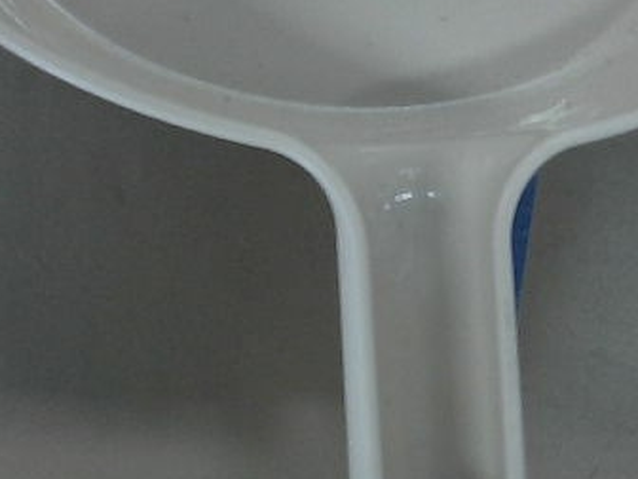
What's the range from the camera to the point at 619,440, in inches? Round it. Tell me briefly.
Relative to the camera, the point at 619,440 sits at a depth of 10 in.
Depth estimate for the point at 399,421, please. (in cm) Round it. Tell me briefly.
Along the camera's viewing axis, the point at 399,421 is 14 cm out.
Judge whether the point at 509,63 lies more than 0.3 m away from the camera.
Nope.
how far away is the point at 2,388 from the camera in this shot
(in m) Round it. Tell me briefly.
In this image, the depth of the point at 2,388 is roughly 0.24 m.
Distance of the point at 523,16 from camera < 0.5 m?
Yep.
